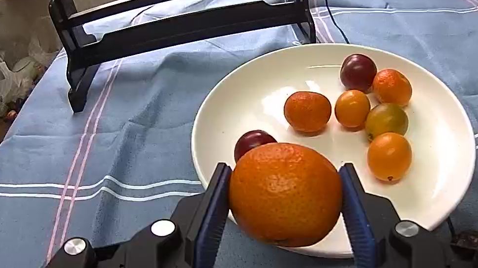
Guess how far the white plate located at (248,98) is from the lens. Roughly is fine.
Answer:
32 cm.
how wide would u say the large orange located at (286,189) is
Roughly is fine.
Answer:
4 cm.
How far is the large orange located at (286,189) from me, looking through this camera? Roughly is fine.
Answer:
10 cm.
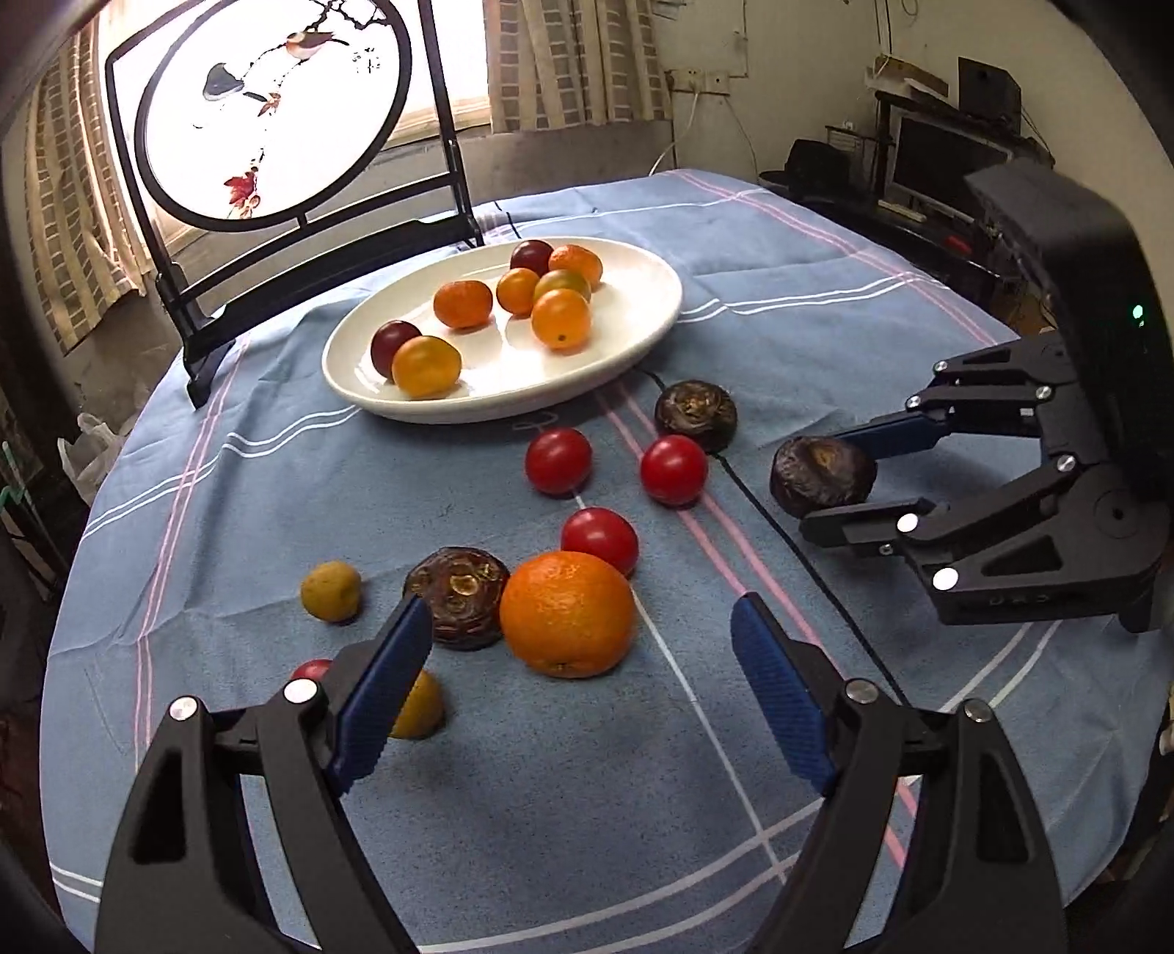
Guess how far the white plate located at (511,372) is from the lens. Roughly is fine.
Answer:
27 cm.
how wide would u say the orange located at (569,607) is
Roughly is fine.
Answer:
4 cm.
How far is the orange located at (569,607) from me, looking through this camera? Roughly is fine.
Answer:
13 cm.
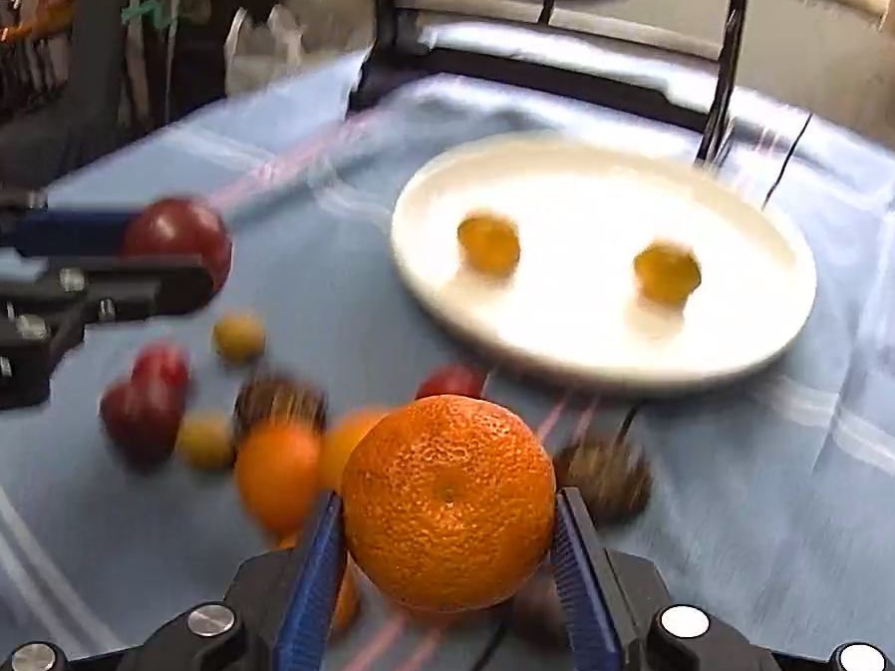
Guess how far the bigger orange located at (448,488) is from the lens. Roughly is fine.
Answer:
11 cm.
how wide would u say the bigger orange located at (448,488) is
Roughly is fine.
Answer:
4 cm.
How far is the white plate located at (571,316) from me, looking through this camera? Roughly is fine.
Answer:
33 cm.
